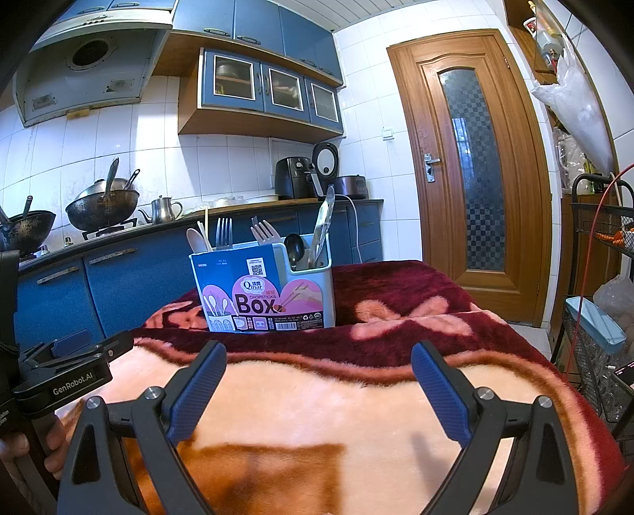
### Pixel (215, 278) is less than 10 centimetres from camera, true?
a: No
b: Yes
a: No

### Estimate how far from the lens the pale blue utensil holder located at (274, 285) is.
a: 17.4 centimetres
b: 28.4 centimetres
b: 28.4 centimetres

### How far from the camera would you say the wooden door located at (471, 174) is?
a: 68.0 centimetres
b: 185.1 centimetres
c: 112.2 centimetres
d: 305.5 centimetres
c: 112.2 centimetres

### For the log: distance between the wooden door located at (471, 174) and pixel (468, 158)?
a: 14.3 centimetres
b: 10.0 centimetres
c: 20.3 centimetres
b: 10.0 centimetres

### Depth comparison between pixel (363, 330) and pixel (468, 158): which is farther?
a: pixel (363, 330)
b: pixel (468, 158)
b: pixel (468, 158)

### what is distance of pixel (471, 223) to the camera
a: 247.8 centimetres
b: 121.1 centimetres
b: 121.1 centimetres

### is pixel (317, 128) further away than 300 centimetres from cam
a: No
b: Yes
a: No

